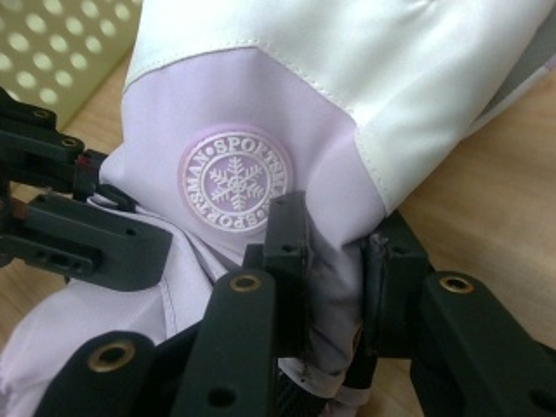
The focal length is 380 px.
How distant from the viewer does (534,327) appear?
117 mm

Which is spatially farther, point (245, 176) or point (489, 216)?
point (489, 216)

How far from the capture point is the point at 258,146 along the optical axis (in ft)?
0.291

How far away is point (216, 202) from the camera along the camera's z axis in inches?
3.72

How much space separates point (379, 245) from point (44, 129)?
0.132m

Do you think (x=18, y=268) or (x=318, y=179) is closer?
(x=318, y=179)

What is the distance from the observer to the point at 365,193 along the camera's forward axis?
0.271ft

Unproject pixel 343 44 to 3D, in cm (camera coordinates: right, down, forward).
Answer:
(1.4, -3.5, 8.0)

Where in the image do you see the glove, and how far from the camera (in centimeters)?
[332, 287], 8.4 centimeters

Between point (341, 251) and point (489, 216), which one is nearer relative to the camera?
point (341, 251)

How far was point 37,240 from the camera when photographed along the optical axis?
11.1cm

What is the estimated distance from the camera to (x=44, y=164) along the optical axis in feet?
0.474

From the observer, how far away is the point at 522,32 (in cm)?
6.9

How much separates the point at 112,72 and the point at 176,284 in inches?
8.68

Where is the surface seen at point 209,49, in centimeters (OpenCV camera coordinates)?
(-1.5, -3.5, 8.2)

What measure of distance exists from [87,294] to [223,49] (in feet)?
0.257

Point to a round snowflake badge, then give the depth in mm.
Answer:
(235,181), 92 mm

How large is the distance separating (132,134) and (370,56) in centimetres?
6.0

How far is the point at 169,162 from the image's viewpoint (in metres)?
0.095
